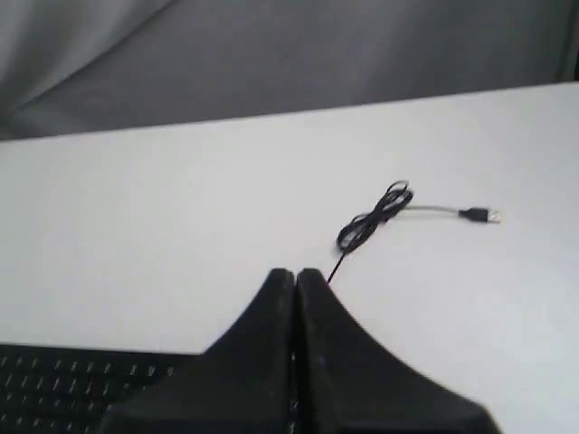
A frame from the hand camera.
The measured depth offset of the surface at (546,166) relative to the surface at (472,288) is 85 millimeters.
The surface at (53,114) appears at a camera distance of 1389 millimeters.
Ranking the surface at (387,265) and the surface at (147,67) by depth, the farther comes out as the surface at (147,67).
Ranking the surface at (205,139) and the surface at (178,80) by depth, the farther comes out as the surface at (178,80).
